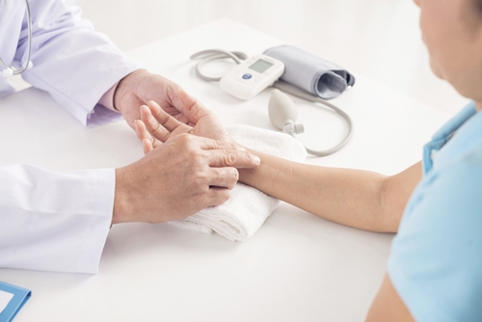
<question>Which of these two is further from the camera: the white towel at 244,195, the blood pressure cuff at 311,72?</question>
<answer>the blood pressure cuff</answer>
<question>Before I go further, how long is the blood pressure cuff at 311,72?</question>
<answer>0.5 ft</answer>
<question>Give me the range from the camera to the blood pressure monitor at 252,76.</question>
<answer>4.4 ft</answer>
